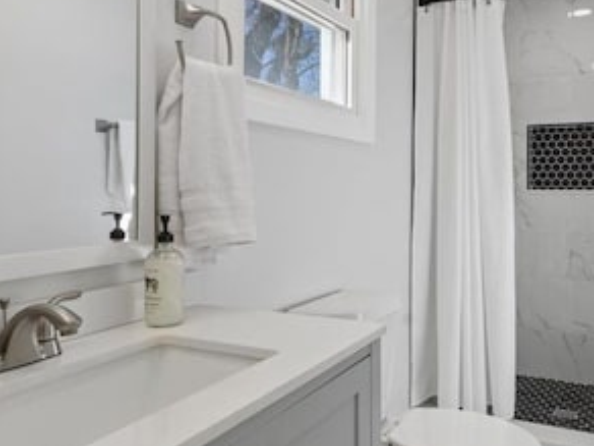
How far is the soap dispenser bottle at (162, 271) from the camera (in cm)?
110.6
